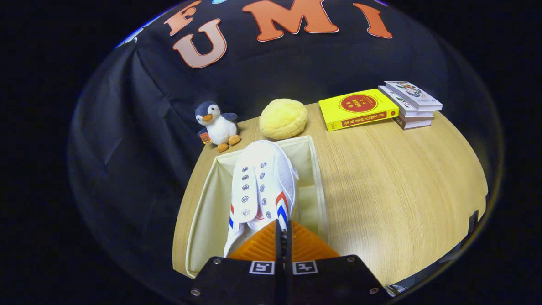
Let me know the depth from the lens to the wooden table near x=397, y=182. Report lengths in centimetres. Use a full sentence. The wooden table near x=397, y=182 has a depth from the camera of 26.1 cm.
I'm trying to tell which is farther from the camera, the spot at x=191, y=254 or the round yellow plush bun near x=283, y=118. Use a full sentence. For the spot at x=191, y=254 versus the round yellow plush bun near x=283, y=118, the deeper object is the round yellow plush bun near x=283, y=118.
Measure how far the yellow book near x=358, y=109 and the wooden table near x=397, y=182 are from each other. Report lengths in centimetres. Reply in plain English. Straight-line distance, the yellow book near x=358, y=109 to the wooden table near x=397, y=182: 30.1 cm.
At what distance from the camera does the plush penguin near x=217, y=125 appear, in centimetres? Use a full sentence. From the viewpoint of this photo, the plush penguin near x=217, y=125 is 54.7 cm away.
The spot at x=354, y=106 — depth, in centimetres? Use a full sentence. From the viewpoint of this photo, the spot at x=354, y=106 is 44.4 cm away.
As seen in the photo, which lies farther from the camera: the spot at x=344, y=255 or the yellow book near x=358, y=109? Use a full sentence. In terms of distance to the camera, between the spot at x=344, y=255 and the yellow book near x=358, y=109 the larger belongs to the yellow book near x=358, y=109.
